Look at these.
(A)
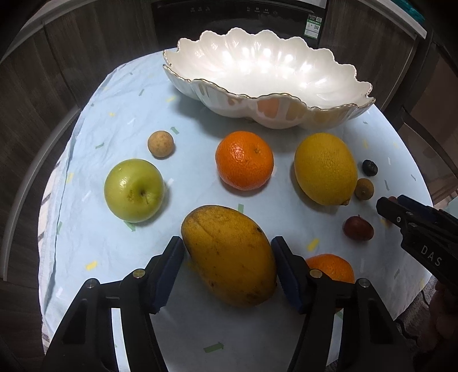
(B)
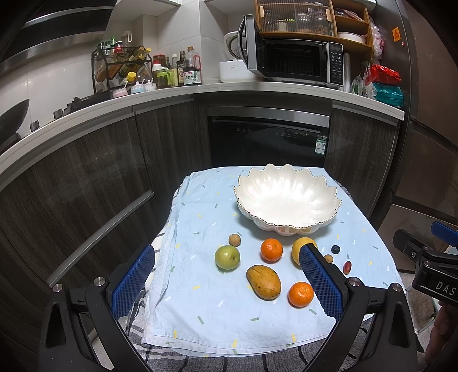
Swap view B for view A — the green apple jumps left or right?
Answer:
left
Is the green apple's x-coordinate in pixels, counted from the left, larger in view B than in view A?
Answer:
yes
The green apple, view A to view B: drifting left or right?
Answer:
right
